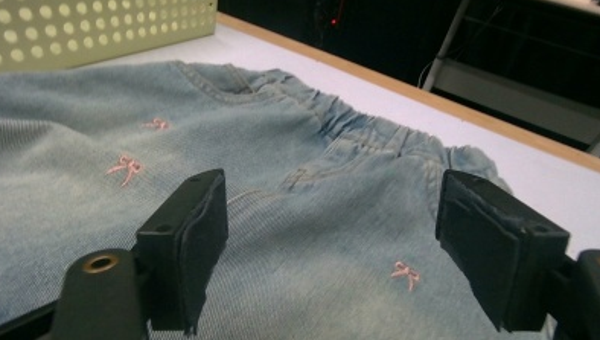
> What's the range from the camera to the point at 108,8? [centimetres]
About 31.8 cm
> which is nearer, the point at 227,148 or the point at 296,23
The point at 227,148
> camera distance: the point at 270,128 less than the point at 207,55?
Yes
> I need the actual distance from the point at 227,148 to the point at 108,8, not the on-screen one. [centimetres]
About 21.0 cm
